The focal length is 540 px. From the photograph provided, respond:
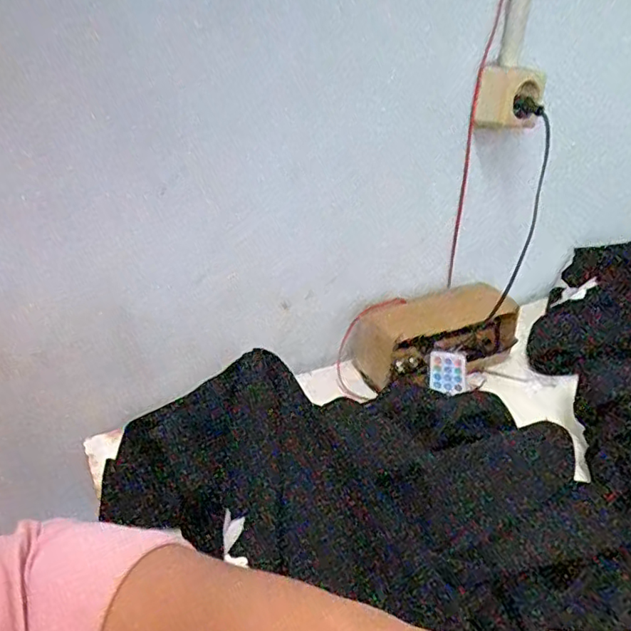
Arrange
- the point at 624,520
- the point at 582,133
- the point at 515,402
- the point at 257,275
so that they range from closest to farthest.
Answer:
the point at 624,520, the point at 257,275, the point at 515,402, the point at 582,133

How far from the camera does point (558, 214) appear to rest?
74.6cm

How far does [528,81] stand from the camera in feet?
1.860

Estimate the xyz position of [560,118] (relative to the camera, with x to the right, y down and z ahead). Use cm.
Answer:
(31.1, -24.9, 69.0)

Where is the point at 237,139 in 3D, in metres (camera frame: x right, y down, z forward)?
(-0.050, -0.113, 0.348)

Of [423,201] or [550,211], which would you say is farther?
[550,211]

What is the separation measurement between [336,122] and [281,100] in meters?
0.096

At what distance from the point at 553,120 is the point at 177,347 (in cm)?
53.6

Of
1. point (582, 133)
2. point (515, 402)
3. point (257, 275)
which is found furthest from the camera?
point (582, 133)

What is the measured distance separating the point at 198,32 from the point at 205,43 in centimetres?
1.6

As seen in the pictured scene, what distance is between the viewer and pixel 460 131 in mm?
591

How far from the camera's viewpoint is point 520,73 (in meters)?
0.561

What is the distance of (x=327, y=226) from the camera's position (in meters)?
0.544

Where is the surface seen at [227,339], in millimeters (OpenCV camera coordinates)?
(-94, 25, 582)

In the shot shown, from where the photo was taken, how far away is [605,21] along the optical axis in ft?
2.185

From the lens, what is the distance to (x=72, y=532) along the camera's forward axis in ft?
0.891

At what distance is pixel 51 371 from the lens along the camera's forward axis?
0.490m

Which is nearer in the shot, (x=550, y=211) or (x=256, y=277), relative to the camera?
(x=256, y=277)

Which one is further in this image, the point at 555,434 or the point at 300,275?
the point at 300,275

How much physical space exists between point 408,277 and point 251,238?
250 mm

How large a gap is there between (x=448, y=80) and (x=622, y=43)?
327 millimetres

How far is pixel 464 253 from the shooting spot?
683 mm

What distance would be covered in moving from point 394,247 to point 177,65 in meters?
0.439
